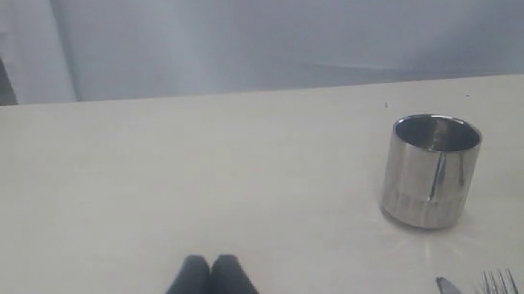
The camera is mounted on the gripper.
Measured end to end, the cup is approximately 9.9 centimetres.
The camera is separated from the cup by 39.5 centimetres.
